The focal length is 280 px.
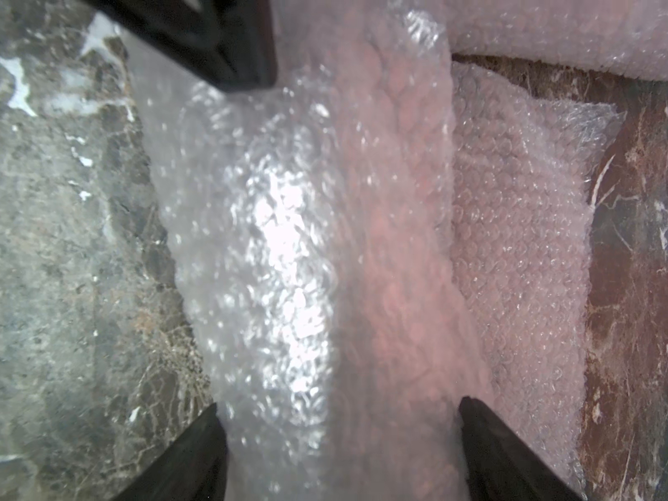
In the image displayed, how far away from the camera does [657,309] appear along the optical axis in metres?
0.26

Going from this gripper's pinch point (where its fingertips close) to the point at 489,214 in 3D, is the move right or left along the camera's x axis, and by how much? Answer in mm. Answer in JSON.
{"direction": "right", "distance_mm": 83}

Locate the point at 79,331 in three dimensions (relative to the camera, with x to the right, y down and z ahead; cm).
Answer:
(-10.0, 3.0, 11.2)

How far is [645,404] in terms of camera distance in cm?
25.0

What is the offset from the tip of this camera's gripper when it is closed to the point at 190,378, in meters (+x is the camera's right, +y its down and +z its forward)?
(-0.066, 0.000, 0.030)

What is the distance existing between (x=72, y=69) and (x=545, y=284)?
27.5 centimetres

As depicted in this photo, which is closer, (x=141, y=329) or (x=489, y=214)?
(x=141, y=329)

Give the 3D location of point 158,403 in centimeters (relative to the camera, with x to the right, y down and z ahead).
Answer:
(-7.5, 6.1, 12.0)

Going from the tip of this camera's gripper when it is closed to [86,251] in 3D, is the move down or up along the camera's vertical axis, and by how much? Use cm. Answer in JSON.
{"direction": "up", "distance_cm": 5.2}

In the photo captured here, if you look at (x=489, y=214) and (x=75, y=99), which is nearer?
(x=75, y=99)

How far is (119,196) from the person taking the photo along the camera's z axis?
117mm

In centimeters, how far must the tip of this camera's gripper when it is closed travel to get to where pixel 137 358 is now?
8.9

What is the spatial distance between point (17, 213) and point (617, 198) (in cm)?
38.0

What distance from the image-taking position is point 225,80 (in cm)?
6.9

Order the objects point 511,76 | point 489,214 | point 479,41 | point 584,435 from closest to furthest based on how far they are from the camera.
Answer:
point 479,41 < point 489,214 < point 511,76 < point 584,435

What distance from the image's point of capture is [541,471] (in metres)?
0.06

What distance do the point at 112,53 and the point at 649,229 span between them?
1.332 feet

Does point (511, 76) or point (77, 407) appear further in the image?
point (511, 76)

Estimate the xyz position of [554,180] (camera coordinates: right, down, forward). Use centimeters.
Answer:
(15.0, -4.4, 18.8)

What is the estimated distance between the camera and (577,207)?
20.7cm

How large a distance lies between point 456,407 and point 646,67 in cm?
24.0

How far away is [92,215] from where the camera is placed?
4.49 inches

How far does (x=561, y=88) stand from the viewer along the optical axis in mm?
200

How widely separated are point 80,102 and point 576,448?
367 mm

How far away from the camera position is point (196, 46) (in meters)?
0.06

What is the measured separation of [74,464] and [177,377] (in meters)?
0.04

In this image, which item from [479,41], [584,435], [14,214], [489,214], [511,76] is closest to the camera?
[14,214]
